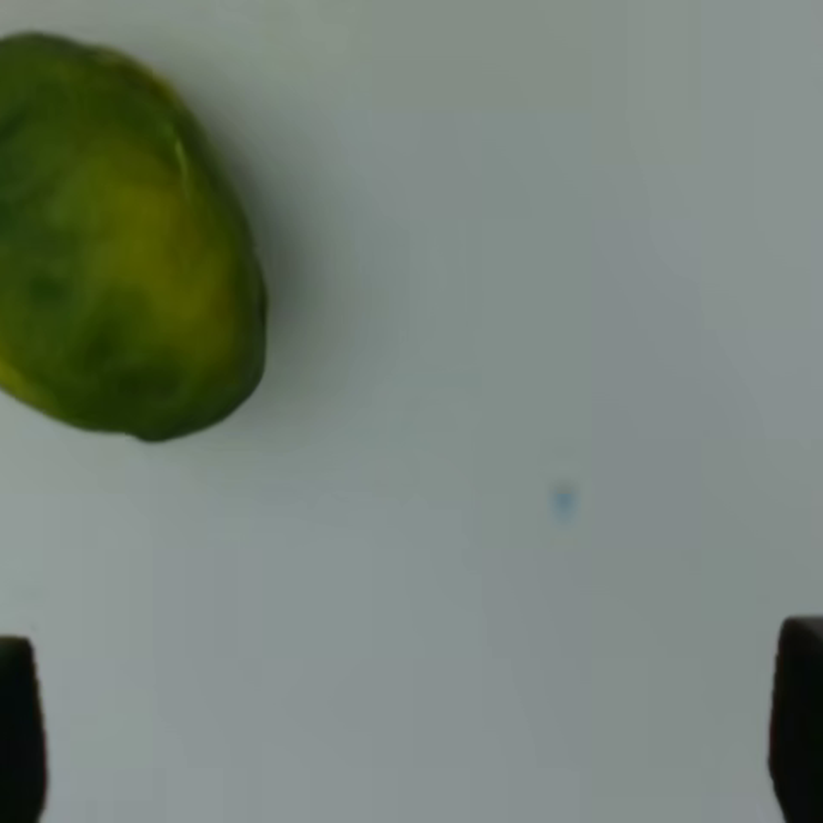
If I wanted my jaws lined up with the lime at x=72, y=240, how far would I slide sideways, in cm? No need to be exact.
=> Left: 5 cm.
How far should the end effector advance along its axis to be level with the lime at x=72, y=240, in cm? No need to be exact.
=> 7 cm.
